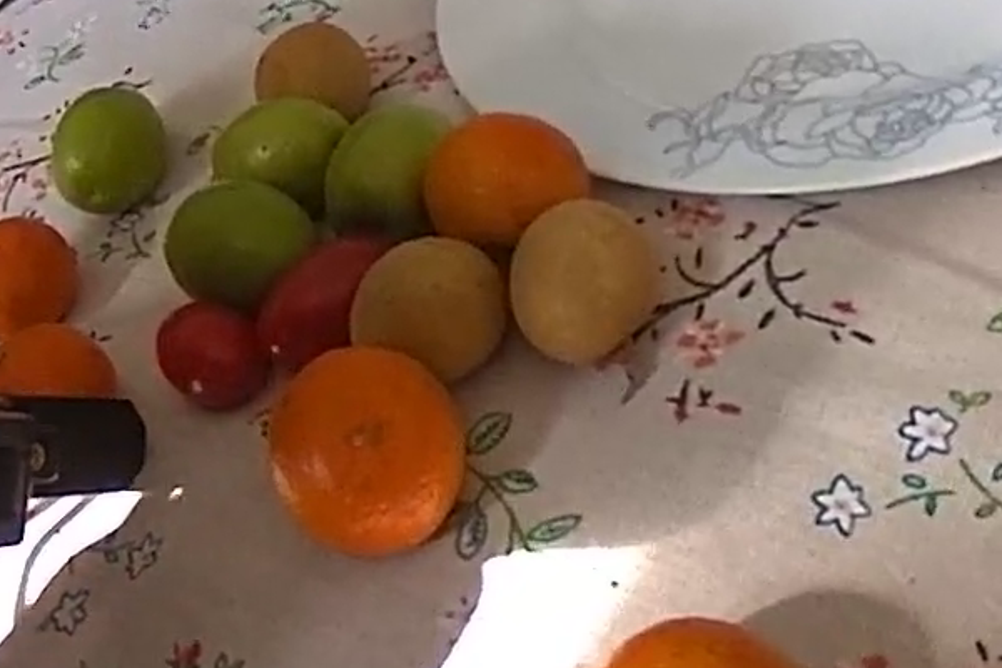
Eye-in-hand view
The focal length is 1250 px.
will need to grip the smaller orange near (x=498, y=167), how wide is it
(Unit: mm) About 30 millimetres.
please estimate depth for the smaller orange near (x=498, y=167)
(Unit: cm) The camera is 22.1 centimetres from the smaller orange near (x=498, y=167).
